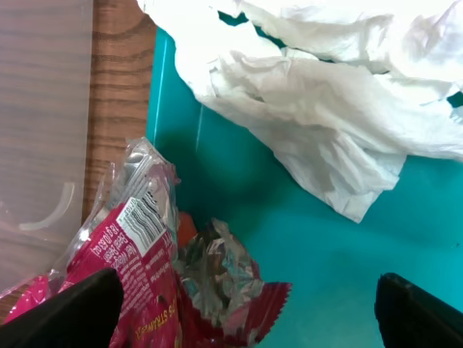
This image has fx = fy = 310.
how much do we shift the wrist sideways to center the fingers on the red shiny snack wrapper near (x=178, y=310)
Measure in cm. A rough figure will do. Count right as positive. -2
